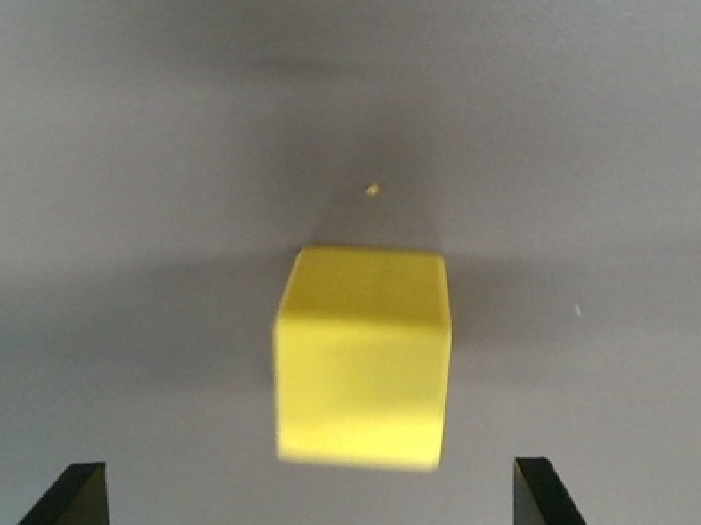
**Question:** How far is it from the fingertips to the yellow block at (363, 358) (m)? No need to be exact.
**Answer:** About 0.03 m straight-line.

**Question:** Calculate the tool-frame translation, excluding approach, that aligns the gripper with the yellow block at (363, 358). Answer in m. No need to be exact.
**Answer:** Go 0.01 m to the right and 0.02 m up.

